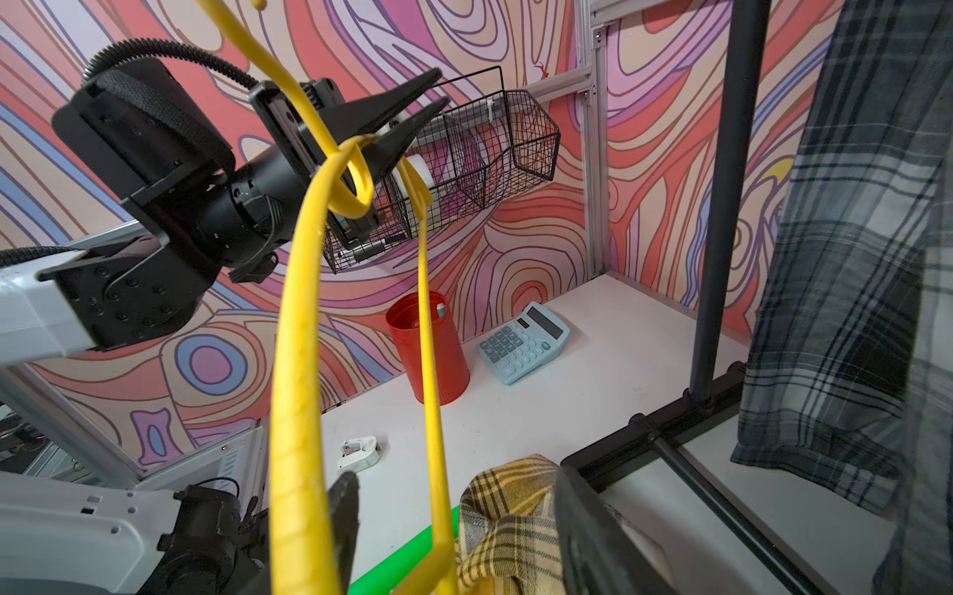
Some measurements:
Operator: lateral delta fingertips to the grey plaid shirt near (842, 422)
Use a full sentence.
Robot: The side-to-side move that centers the gripper on the grey plaid shirt near (842, 422) is 34.7 centimeters to the right.
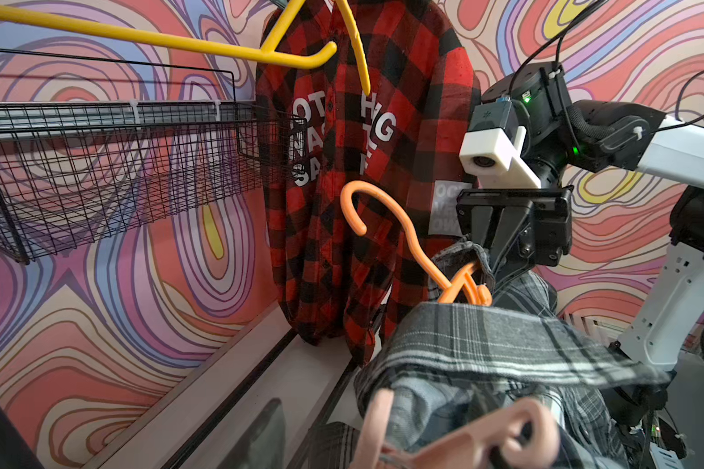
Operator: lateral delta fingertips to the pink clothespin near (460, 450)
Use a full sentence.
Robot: The side-to-side move that centers the gripper on the pink clothespin near (460, 450) is 2.5 centimeters to the right.
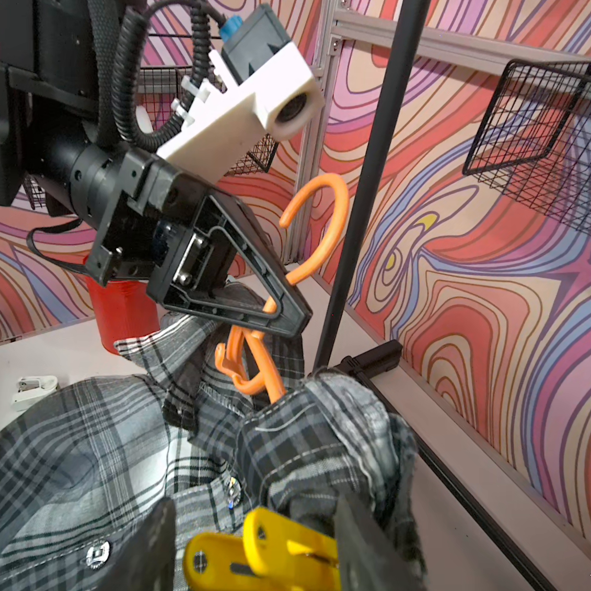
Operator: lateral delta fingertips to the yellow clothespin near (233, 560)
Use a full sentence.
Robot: The side-to-side move that centers the gripper on the yellow clothespin near (233, 560) is 1.1 centimeters to the left.
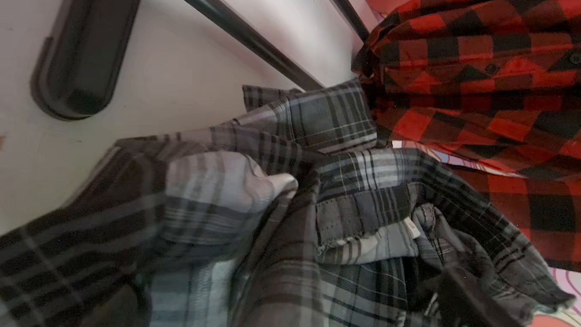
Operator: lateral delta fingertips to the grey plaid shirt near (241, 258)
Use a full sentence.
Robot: The side-to-side move that centers the gripper on the grey plaid shirt near (241, 258) is 1.5 centimeters to the left.
